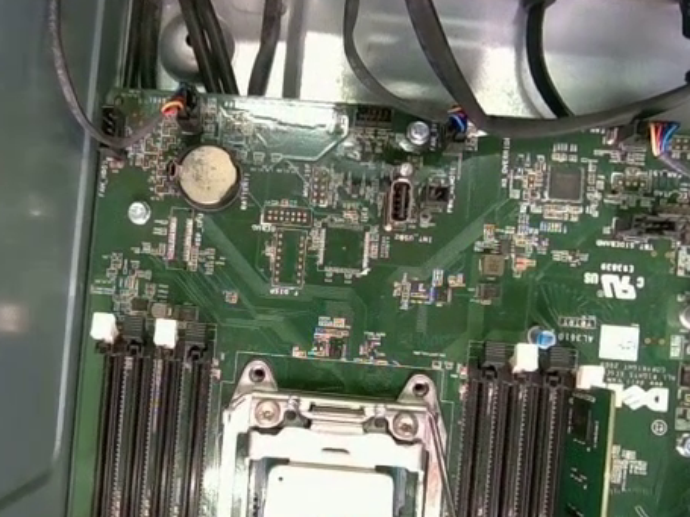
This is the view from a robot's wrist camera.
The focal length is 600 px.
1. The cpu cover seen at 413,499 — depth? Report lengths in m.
0.199
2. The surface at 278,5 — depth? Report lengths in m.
0.231
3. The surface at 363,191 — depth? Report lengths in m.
0.211
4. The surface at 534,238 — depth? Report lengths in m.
0.213
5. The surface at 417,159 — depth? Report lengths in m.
0.213
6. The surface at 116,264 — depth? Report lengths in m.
0.204
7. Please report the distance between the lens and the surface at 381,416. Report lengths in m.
0.198
